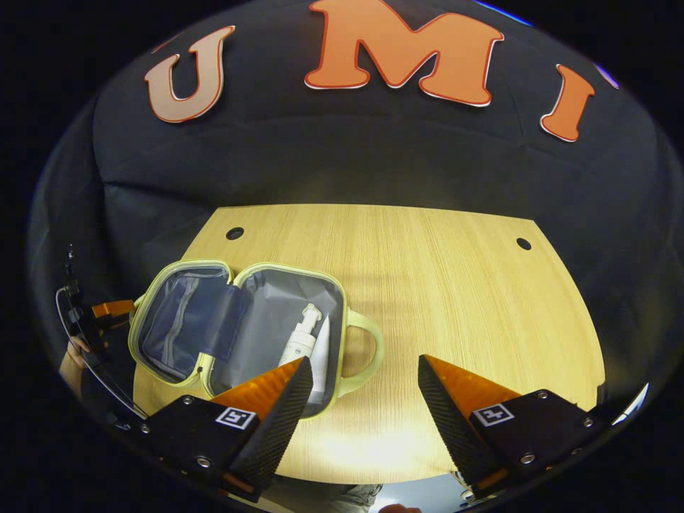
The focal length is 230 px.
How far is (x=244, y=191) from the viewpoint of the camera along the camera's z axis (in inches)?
23.07

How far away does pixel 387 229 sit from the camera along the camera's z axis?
60.0cm

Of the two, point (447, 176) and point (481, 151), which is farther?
point (447, 176)

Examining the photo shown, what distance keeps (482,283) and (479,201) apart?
303 mm

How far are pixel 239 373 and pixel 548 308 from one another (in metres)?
0.699

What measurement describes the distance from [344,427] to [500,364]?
31.5 centimetres

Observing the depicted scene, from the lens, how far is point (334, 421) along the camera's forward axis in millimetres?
275

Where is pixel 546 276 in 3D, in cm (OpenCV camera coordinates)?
(57.9, 5.9, 45.7)

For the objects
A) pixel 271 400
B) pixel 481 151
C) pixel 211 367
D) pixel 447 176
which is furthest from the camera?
pixel 447 176

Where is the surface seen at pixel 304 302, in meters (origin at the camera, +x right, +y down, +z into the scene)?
(-0.073, 0.099, 0.427)

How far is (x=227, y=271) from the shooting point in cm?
41.0

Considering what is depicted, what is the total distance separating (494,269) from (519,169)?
332mm

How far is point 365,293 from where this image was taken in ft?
1.505

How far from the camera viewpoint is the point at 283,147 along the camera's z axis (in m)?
0.475

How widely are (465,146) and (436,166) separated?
9.8 cm

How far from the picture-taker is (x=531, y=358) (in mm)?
304

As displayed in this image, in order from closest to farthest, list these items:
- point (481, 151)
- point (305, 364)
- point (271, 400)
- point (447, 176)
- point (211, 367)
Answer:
point (271, 400) → point (305, 364) → point (211, 367) → point (481, 151) → point (447, 176)

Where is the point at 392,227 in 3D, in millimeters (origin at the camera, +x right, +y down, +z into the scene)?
(135, -89, 602)

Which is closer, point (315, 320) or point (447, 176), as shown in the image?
point (315, 320)

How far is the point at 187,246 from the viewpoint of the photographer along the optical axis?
2.223 ft

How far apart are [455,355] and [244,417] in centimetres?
39.8

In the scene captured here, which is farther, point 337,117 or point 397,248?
point 397,248

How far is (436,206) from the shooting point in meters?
0.625
